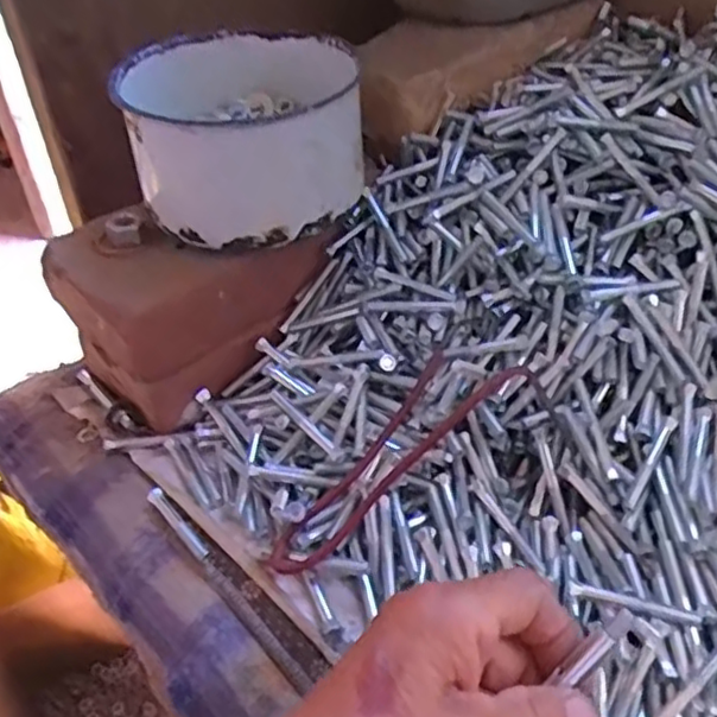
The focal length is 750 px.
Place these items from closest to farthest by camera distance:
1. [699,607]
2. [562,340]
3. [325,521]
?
[699,607]
[325,521]
[562,340]

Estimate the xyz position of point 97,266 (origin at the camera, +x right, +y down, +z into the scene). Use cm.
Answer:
(-15.4, -5.4, 44.3)

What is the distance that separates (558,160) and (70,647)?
65.2 centimetres

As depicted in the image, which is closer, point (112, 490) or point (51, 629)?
point (112, 490)

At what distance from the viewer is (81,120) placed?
550 millimetres

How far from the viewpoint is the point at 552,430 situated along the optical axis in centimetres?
40.5

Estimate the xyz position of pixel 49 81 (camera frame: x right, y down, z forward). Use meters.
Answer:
(-0.215, -0.192, 0.520)

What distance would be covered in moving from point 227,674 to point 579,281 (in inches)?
10.86

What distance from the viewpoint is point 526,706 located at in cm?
25.1

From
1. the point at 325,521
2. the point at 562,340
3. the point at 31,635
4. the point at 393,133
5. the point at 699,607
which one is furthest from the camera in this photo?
the point at 31,635

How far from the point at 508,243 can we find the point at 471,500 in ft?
0.492

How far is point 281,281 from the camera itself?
471mm

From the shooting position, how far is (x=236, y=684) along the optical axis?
1.120 feet

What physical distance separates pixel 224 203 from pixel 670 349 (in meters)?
0.259

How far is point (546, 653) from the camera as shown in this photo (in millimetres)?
277

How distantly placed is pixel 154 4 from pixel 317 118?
11.00 inches

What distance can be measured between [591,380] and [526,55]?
27.2 centimetres

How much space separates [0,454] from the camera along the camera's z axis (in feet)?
1.541

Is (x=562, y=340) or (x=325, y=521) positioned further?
(x=562, y=340)

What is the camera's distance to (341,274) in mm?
488

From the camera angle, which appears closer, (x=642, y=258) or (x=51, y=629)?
(x=642, y=258)

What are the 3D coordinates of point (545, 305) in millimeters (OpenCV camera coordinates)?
(108, -31, 433)

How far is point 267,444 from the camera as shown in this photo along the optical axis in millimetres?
443
